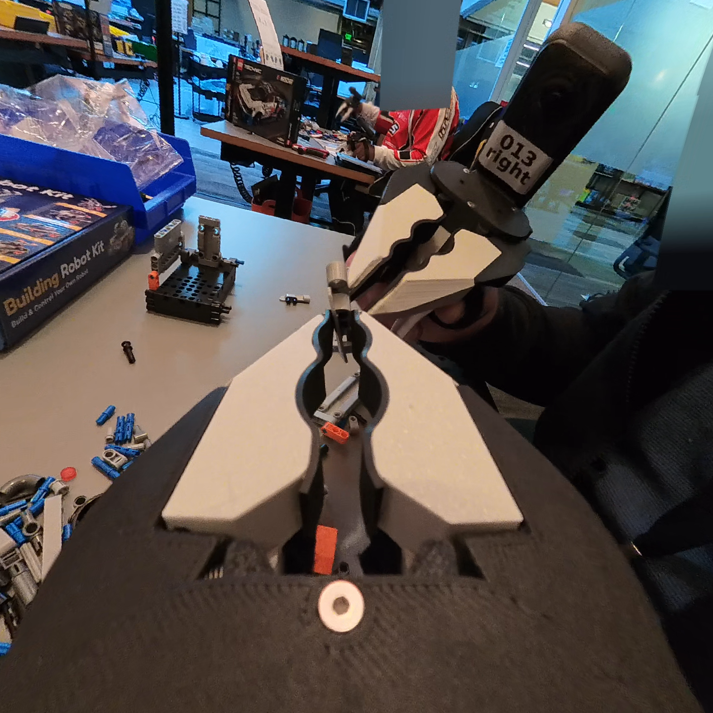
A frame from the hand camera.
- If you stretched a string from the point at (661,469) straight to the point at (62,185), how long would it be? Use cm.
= 63.3
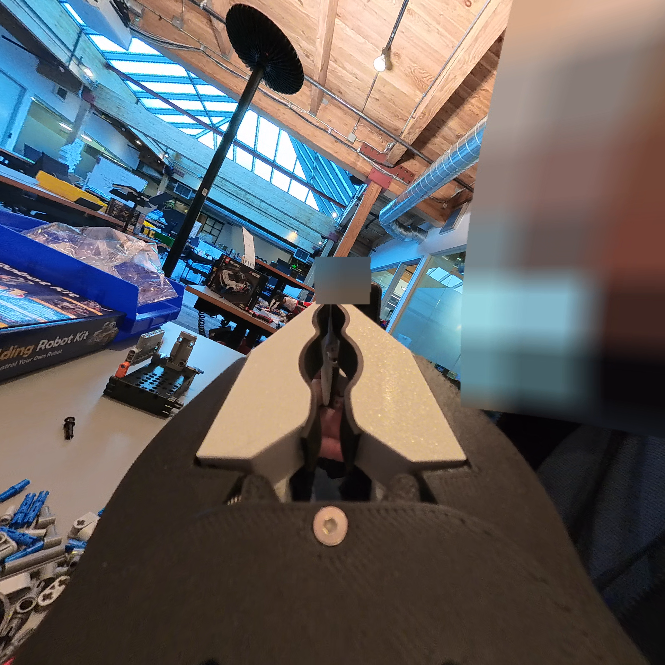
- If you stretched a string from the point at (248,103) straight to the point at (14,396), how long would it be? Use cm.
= 167.4
